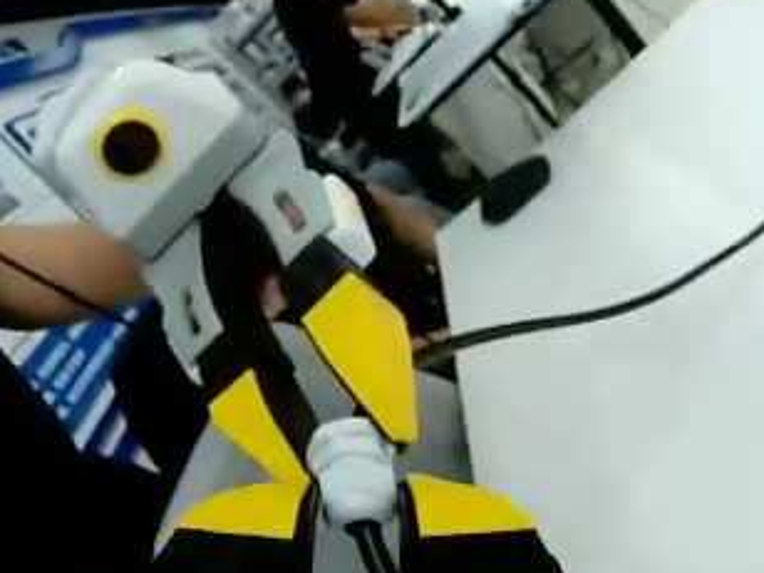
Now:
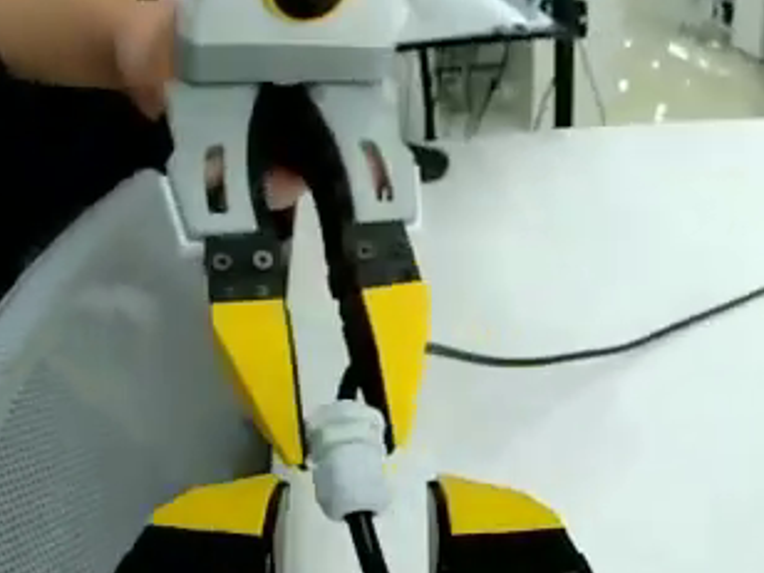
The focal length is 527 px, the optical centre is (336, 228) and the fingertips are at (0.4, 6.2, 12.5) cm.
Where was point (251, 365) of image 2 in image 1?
[244, 434]
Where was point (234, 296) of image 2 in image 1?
[223, 388]
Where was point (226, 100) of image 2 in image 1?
[183, 249]
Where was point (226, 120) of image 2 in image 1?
[186, 264]
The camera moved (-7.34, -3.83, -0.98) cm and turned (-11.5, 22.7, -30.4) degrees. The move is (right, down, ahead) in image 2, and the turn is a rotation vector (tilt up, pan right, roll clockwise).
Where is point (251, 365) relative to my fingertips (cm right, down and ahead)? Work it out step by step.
Same point in image 1: (244, 434)
Lens distortion: small
With the camera's turn undone = (244, 434) rotated by (11.5, -22.7, 30.4) degrees = (-65, 207)
Disparity in x = -65 - 251 = -316 px
Pixels from centre = -65 - 336 = -401 px
Depth = (focal length × move right - pixels from centre × move ahead) / disparity = (527 × (-7.34) - (-401) × (-0.98)) / (-316) = (-3868.18 - 392.98) / (-316) = -4261.16 / (-316) = 13.5 cm
Right of the camera = (x - centre x) × depth / focal length = (251 - 336) × 13.5 / 527 = -2.2 cm
Down from the camera = (y - centre y) × depth / focal length = (365 - 228) × 13.5 / 527 = 3.5 cm
From the fingertips = (right, down, depth) - fingertips = (-2.2, 3.5, 13.5) - (0.4, 6.2, 12.5) = (-2.6, -2.7, 1.0) cm
If I closed now, would that point be between the fingertips? no
